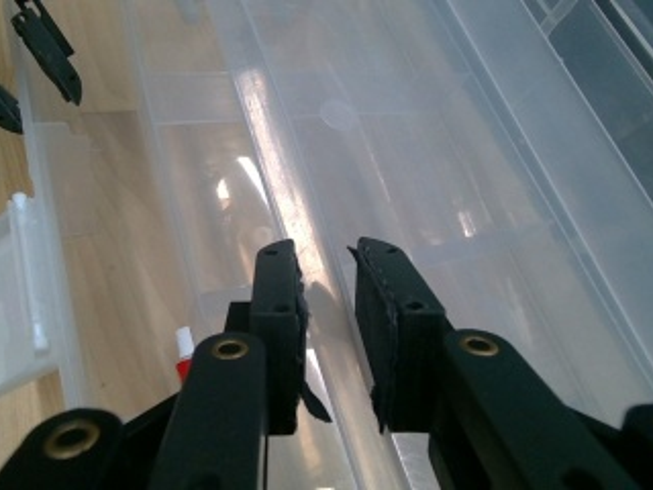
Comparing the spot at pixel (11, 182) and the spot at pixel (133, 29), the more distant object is the spot at pixel (133, 29).
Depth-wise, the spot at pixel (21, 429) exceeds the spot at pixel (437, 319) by 129 mm.
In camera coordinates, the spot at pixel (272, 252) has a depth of 106 mm.
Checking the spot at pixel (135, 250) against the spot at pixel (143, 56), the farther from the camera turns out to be the spot at pixel (143, 56).
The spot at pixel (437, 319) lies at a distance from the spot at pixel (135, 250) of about 235 mm.
